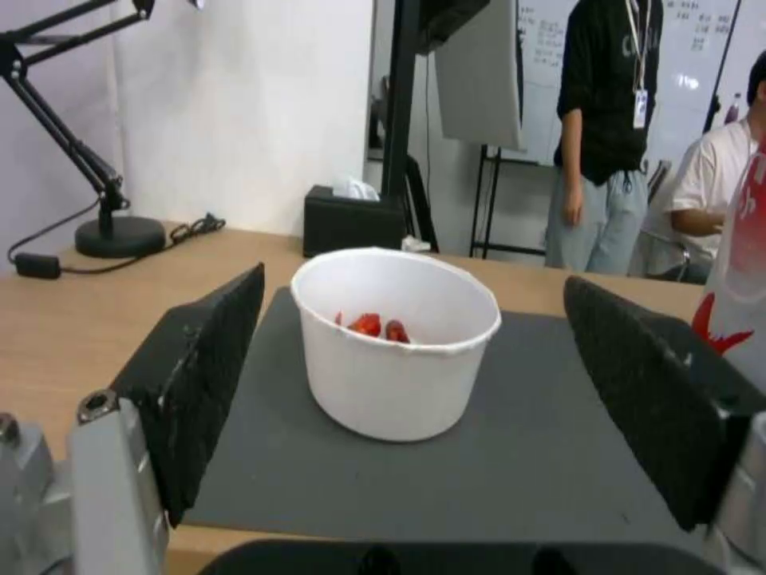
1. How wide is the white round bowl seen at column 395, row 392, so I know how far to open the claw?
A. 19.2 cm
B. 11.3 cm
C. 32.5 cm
A. 19.2 cm
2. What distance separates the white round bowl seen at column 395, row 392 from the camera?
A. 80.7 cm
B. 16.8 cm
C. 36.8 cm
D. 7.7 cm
C. 36.8 cm
